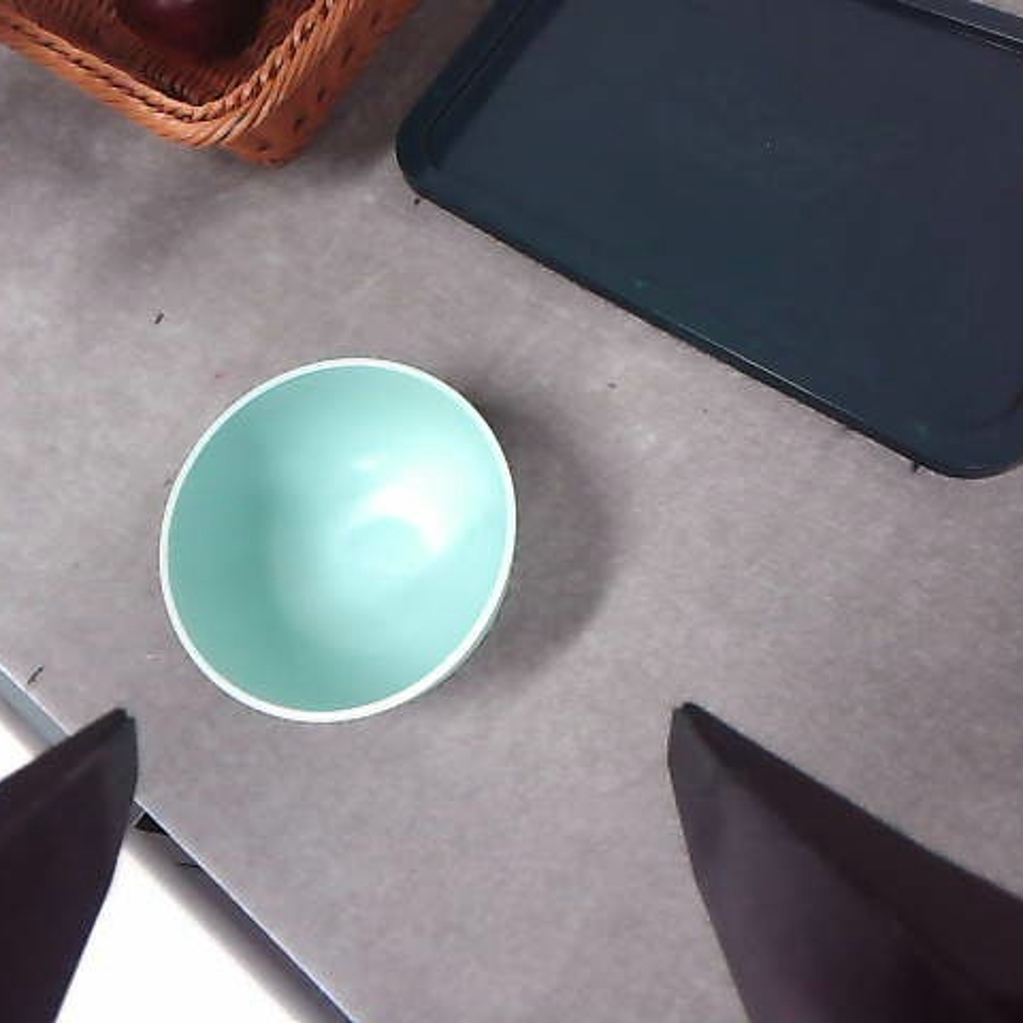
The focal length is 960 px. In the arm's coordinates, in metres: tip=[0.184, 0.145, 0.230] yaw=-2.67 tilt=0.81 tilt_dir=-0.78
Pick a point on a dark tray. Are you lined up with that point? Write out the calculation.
Dark tray: at (819, 186)
Where the gripper would land if lowered straight down: (599, 836)
Offset right in the image ≈ 0.094 m
Offset up in the image ≈ 0.224 m
Image right, in the arm's axes = (cos(yaw), sin(yaw)) = (cos(-2.67), sin(-2.67)) = (-0.891, -0.454)
Image up, in the arm's axes = (-sin(yaw), cos(yaw)) = (0.454, -0.891)
Move = offset right · image right + offset up · image up = 0.094 · (-0.891, -0.454) + 0.224 · (0.454, -0.891) = (0.018, -0.242) m
Goal = tip + move = (0.184, 0.145) + (0.018, -0.242) = (0.202, -0.097) m
Length of the move = √(0.018² + (-0.242)²) = 0.243 m
Lined up (within 0.02 m)? 0.243 ≥ 0.02, so no
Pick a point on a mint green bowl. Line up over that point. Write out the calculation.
Mint green bowl: at (335, 548)
Where the gripper would land if lowered straight down: (599, 836)
Offset right in the image ≈ -0.090 m
Offset up in the image ≈ 0.101 m
Image right, in the arm's axes = (cos(yaw), sin(yaw)) = (cos(-2.67), sin(-2.67)) = (-0.891, -0.454)
Image up, in the arm's axes = (-sin(yaw), cos(yaw)) = (0.454, -0.891)
Move = offset right · image right + offset up · image up = -0.090 · (-0.891, -0.454) + 0.101 · (0.454, -0.891) = (0.126, -0.049) m
Goal = tip + move = (0.184, 0.145) + (0.126, -0.049) = (0.310, 0.096) m
Length of the move = √(0.126² + (-0.049)²) = 0.135 m
Lined up before moving (within 0.02 m)? 0.135 ≥ 0.02, so no
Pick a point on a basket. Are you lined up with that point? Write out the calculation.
Basket: at (261, 105)
Where the gripper would land if lowered straight down: (599, 836)
Offset right in the image ≈ -0.099 m
Offset up in the image ≈ 0.253 m
Image right, in the arm's axes = (cos(yaw), sin(yaw)) = (cos(-2.67), sin(-2.67)) = (-0.891, -0.454)
Image up, in the arm's axes = (-sin(yaw), cos(yaw)) = (0.454, -0.891)
Move = offset right · image right + offset up · image up = -0.099 · (-0.891, -0.454) + 0.253 · (0.454, -0.891) = (0.203, -0.180) m
Goal = tip + move = (0.184, 0.145) + (0.203, -0.180) = (0.387, -0.035) m
Length of the move = √(0.203² + (-0.180)²) = 0.271 m
Lined up (within 0.02 m)? 0.271 ≥ 0.02, so no
